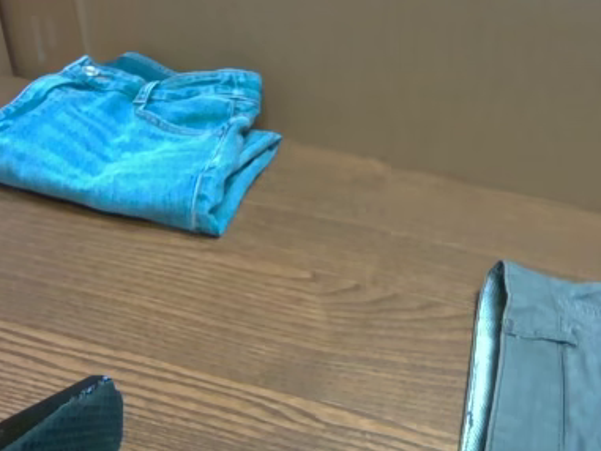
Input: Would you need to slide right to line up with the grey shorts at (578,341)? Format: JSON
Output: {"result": true}
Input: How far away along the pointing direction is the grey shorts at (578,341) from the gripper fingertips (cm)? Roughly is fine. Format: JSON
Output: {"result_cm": 22}
